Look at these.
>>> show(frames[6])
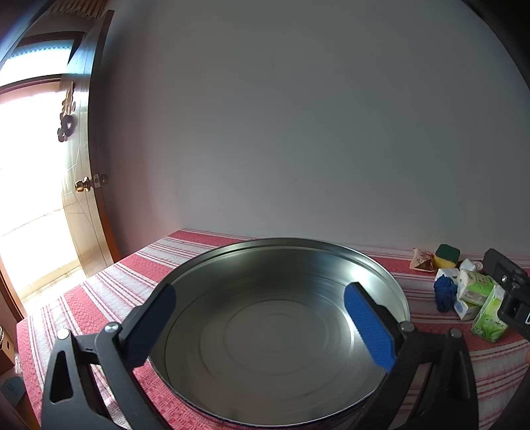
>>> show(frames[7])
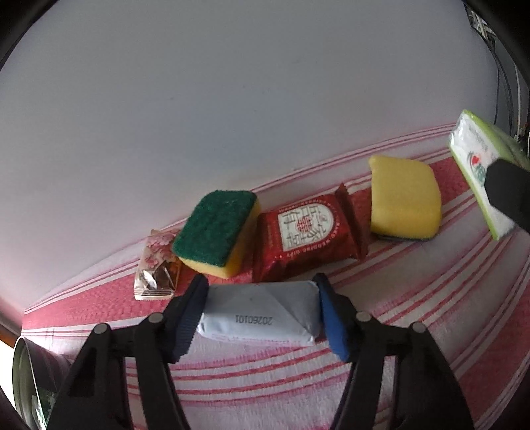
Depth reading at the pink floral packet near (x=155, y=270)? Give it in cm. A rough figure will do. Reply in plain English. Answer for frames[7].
Estimated at 16 cm.
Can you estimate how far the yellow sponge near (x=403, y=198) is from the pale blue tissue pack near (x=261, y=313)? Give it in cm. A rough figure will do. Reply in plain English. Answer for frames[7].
Roughly 11 cm.
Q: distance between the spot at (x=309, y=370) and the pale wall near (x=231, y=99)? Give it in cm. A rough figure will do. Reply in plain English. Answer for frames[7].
approx 21 cm
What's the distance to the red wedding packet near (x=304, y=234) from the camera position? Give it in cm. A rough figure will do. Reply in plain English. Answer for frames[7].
It's about 12 cm away.
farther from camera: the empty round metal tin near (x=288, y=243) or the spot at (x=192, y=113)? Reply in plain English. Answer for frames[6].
Farther: the spot at (x=192, y=113)
